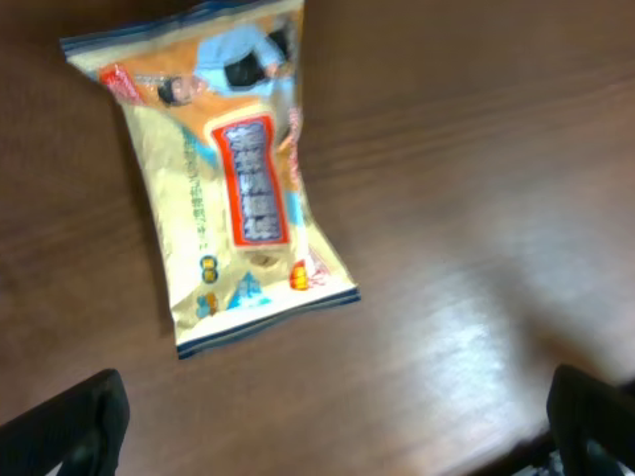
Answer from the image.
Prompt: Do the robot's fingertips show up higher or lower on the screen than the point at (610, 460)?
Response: higher

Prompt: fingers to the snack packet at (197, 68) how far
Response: 23.3 centimetres

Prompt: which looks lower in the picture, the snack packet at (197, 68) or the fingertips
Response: the fingertips

